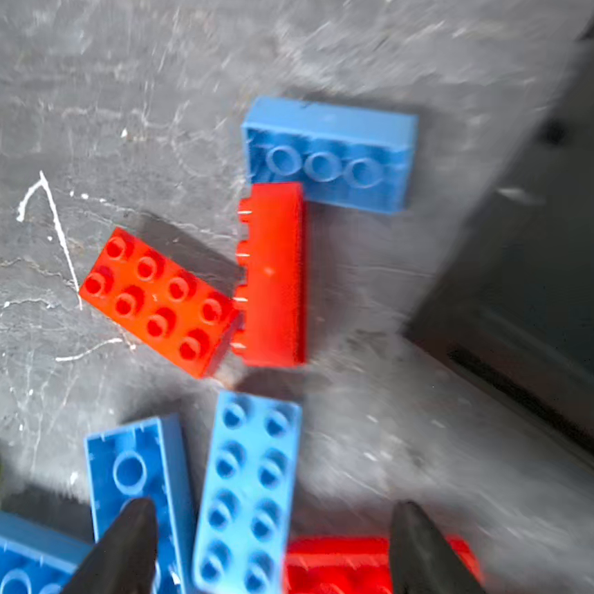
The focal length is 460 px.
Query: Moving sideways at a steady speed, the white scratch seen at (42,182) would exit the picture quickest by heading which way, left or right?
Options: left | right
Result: left
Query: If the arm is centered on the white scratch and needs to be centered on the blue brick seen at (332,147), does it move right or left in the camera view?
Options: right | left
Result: right
